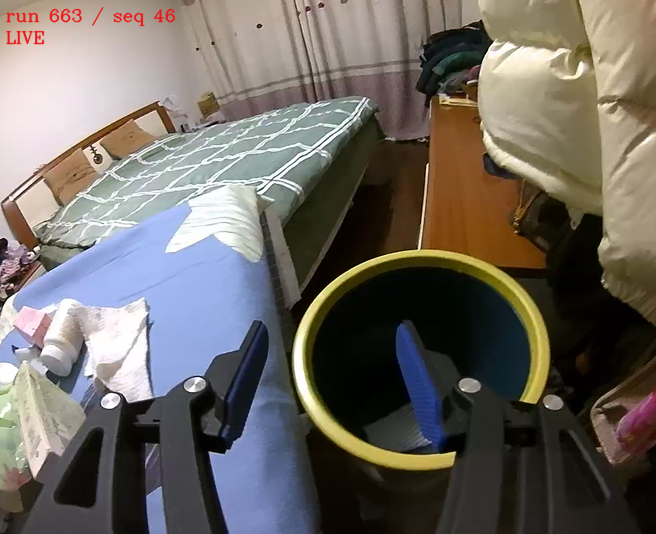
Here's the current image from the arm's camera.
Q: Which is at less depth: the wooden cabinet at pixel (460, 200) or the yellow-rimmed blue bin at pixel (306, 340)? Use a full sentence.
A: In the depth comparison of the wooden cabinet at pixel (460, 200) and the yellow-rimmed blue bin at pixel (306, 340), the closer one is the yellow-rimmed blue bin.
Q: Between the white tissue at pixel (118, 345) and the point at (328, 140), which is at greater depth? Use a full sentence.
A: Comparing the point at (328, 140) and the white tissue at pixel (118, 345), the more distant object is the point at (328, 140).
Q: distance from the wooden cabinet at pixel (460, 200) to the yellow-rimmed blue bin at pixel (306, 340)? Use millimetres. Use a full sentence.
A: The actual distance between the wooden cabinet at pixel (460, 200) and the yellow-rimmed blue bin at pixel (306, 340) is close to 532 millimetres.
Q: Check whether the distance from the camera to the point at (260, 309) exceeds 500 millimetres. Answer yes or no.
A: No
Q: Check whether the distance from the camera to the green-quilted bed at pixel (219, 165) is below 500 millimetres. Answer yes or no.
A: No
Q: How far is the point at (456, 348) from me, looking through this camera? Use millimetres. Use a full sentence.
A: The estimated depth of the point at (456, 348) from the camera is 361 millimetres.
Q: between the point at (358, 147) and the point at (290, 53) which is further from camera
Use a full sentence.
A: Comparing the point at (290, 53) and the point at (358, 147), the more distant object is the point at (290, 53).
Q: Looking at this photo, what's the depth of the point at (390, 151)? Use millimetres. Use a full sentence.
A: The distance from the camera to the point at (390, 151) is 2608 millimetres.
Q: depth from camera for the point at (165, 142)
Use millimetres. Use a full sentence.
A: Along the camera's viewing axis, the point at (165, 142) is 2208 millimetres out.
